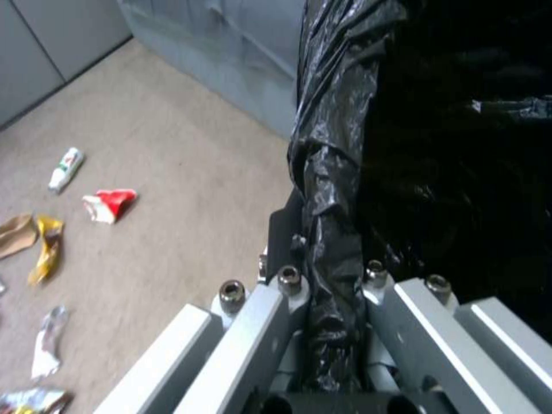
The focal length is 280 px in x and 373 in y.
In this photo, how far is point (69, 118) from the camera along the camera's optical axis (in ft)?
3.986

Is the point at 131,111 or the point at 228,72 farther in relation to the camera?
the point at 131,111

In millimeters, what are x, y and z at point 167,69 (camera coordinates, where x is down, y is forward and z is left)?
(-459, 1215, 474)

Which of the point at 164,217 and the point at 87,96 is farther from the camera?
the point at 87,96

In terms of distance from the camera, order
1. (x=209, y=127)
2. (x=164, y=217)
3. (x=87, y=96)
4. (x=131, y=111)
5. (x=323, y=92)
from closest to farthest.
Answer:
(x=323, y=92)
(x=164, y=217)
(x=209, y=127)
(x=131, y=111)
(x=87, y=96)

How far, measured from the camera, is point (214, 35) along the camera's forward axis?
723 millimetres

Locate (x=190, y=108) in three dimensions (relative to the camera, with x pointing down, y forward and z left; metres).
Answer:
(-0.273, 1.006, 0.307)

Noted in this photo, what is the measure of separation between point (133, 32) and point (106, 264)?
112.4 cm

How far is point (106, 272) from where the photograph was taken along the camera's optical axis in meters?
0.709

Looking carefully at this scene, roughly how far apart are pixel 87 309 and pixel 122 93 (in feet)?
2.645

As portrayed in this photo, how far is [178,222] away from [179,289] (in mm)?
157

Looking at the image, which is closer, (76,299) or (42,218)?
(76,299)

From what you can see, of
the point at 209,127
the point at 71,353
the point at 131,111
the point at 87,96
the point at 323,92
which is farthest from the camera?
the point at 87,96

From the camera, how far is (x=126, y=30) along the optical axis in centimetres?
149.9

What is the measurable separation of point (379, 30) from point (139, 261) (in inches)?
28.11

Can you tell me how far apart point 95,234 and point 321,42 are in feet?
2.812

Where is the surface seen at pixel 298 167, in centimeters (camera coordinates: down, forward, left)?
(-1.5, 13.1, -1.0)

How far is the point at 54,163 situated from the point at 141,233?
595mm

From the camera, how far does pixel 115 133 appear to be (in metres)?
1.050

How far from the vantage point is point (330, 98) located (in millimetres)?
122

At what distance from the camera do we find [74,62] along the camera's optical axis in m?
1.395

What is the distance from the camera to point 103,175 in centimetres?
93.2

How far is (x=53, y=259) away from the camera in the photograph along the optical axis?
2.506ft
